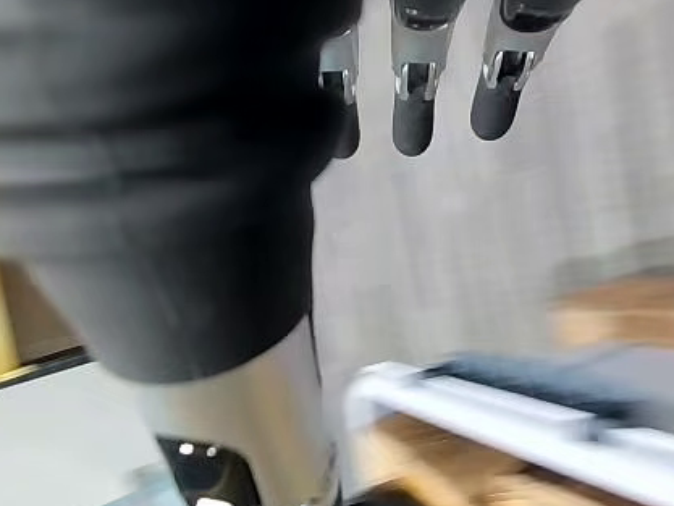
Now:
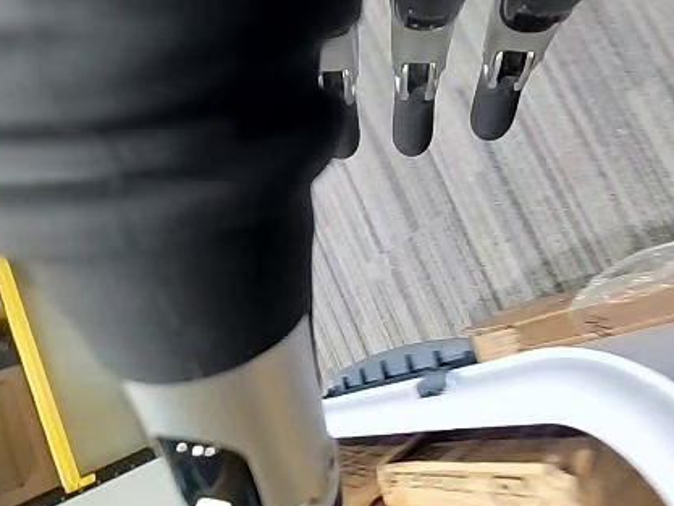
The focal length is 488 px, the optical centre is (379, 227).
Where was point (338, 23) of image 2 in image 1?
on the gripper
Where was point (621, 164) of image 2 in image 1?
out of view
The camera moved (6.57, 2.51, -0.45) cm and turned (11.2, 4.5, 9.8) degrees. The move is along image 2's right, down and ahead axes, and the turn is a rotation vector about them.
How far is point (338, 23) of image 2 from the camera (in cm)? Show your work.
In image 1: it moves with the camera, so can't triangulate
Depth by eye ≈ 6.4 cm
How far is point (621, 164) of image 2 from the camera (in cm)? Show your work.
In image 1: out of view, so can't triangulate
Depth by eye ≈ 56.6 cm
